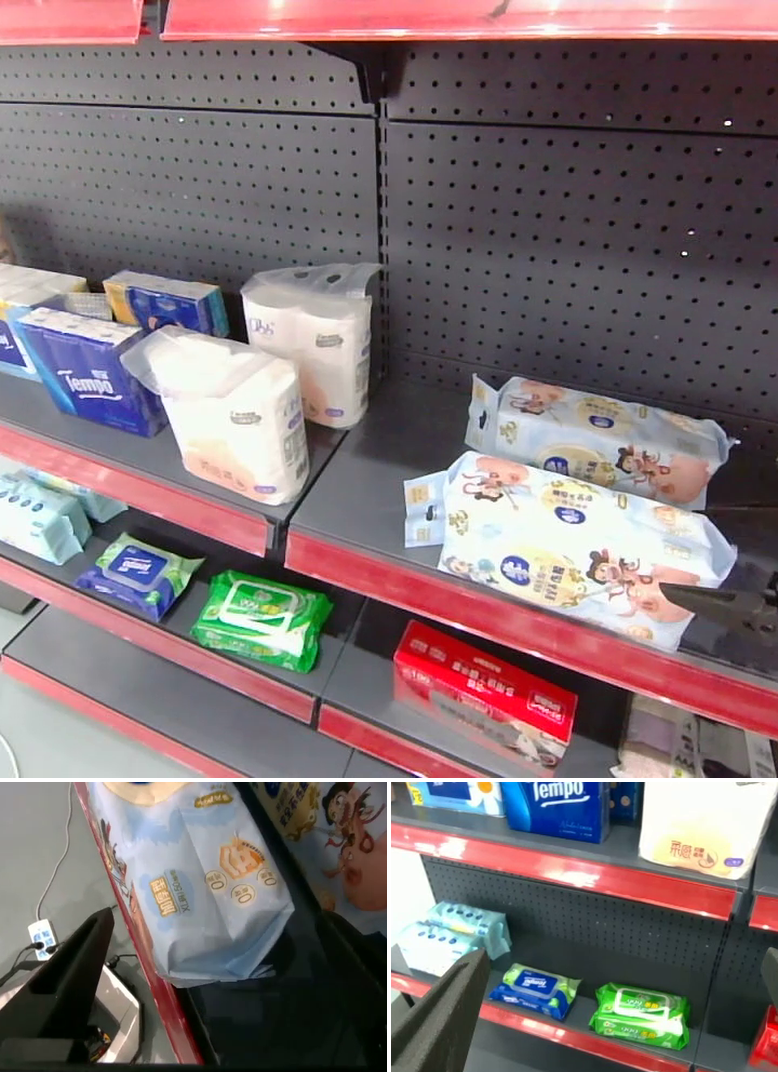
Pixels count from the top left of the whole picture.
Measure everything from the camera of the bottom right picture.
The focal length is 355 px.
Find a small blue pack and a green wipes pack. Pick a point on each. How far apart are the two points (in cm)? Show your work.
Small blue pack: at (534, 986), depth ~ 76.6 cm
Green wipes pack: at (641, 1014), depth ~ 69.4 cm
Difference across the image ~ 22.8 cm
Depth difference = 76.6 - 69.4 = 7.2 cm
Total distance = sqrt(difference across the image**2 + depth difference**2) = sqrt(22.8**2 + 7.2**2) = 23.9 cm
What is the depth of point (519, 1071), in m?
1.043
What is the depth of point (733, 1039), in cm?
74.1
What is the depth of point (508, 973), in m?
0.799
